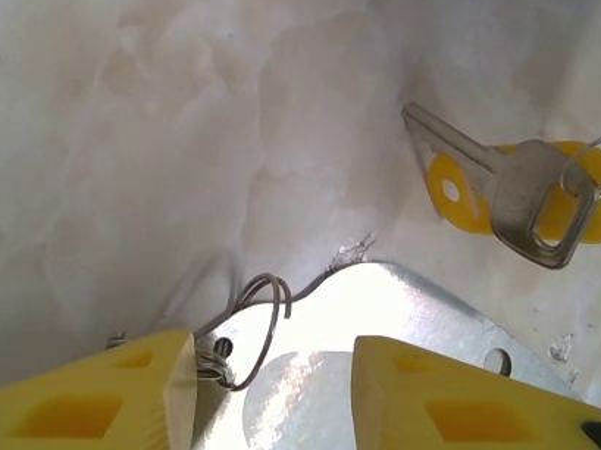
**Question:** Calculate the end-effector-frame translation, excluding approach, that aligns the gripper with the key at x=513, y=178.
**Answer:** 4.9 cm right and 1.4 cm up to line up with the key at x=513, y=178.

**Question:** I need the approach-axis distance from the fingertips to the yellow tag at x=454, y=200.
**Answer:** Close to 5.4 cm.

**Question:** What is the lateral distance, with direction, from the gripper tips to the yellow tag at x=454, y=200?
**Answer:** 4.4 cm right or so.

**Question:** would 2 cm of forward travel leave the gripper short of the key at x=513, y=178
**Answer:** yes

